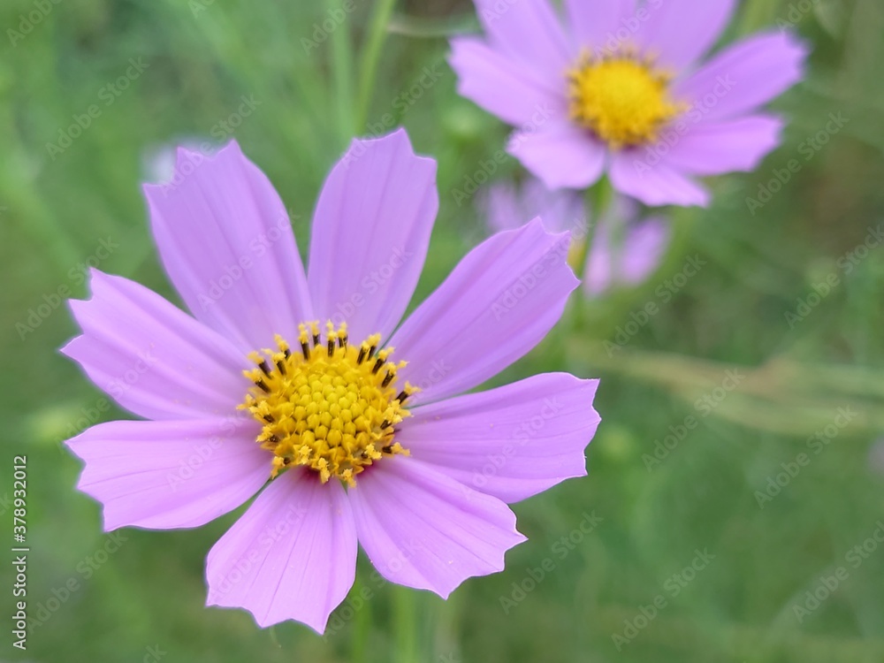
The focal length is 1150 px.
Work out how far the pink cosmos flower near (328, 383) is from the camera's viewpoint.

In this image, the depth of the pink cosmos flower near (328, 383) is roughly 135 millimeters.

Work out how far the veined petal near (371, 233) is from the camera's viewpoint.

In this image, the depth of the veined petal near (371, 233) is roughly 135 millimeters.

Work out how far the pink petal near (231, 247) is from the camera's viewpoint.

In this image, the depth of the pink petal near (231, 247) is roughly 132 millimeters.

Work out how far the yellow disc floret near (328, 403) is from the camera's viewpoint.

In this image, the depth of the yellow disc floret near (328, 403) is roughly 133 millimeters.

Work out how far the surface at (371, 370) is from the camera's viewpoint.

In this image, the depth of the surface at (371, 370) is roughly 138 millimeters.

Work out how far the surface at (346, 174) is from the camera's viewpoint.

In this image, the depth of the surface at (346, 174) is roughly 130 millimeters.

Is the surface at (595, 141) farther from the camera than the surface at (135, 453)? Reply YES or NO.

YES

